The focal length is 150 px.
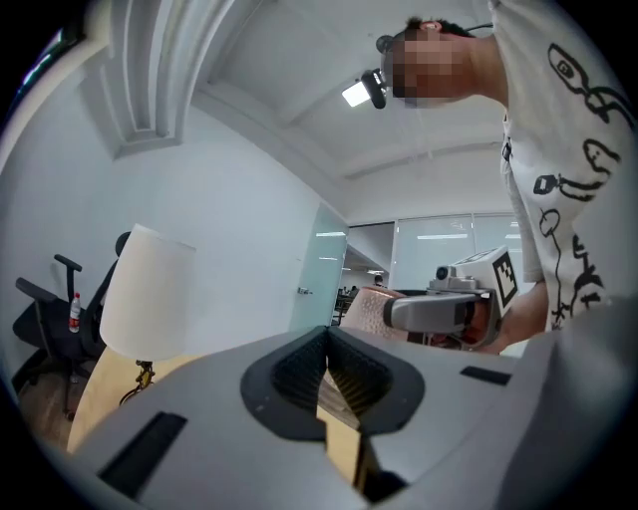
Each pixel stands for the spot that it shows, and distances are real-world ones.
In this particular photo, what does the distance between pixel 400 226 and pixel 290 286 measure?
1803 mm

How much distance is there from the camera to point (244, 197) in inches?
57.12

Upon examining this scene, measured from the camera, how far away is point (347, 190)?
2.93 m

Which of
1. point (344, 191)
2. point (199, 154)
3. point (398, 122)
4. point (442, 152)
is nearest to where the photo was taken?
point (199, 154)

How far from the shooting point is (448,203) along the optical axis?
1702mm

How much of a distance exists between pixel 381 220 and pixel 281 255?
5.440 feet

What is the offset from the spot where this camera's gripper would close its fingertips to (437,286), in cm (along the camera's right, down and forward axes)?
(13.6, -1.3, 4.8)

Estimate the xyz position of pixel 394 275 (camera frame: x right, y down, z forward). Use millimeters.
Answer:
(1023, 297, 1976)

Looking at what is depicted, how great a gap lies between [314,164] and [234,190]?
1490mm

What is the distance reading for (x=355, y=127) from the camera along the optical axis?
188.0cm

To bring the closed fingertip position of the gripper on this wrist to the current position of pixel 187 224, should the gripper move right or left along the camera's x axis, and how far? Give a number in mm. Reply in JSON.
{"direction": "left", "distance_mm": 1197}

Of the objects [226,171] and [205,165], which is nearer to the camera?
[205,165]

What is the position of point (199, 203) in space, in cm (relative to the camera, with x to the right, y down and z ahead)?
(-112.7, -47.2, 113.7)

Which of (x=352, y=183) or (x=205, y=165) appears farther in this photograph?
(x=352, y=183)

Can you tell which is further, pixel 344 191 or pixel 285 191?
pixel 344 191

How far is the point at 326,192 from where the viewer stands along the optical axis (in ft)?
8.31

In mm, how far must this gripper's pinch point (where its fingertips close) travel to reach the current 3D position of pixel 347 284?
4196

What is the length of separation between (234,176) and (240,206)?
0.34 metres

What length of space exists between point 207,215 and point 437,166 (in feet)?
10.45

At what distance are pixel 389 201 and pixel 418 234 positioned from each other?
2.510 feet

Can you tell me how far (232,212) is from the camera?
54.02 inches

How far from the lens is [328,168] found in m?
2.53

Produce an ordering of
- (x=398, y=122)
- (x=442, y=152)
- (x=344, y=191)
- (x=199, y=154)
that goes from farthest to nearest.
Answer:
(x=344, y=191), (x=442, y=152), (x=398, y=122), (x=199, y=154)

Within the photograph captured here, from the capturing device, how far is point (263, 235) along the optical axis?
64.05 inches

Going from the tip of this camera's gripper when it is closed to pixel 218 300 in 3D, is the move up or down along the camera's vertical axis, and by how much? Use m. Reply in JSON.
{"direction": "down", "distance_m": 0.398}

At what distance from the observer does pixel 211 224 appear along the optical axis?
4.038ft

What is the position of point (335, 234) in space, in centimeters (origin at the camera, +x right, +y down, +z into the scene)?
(23.8, -33.0, 248.0)
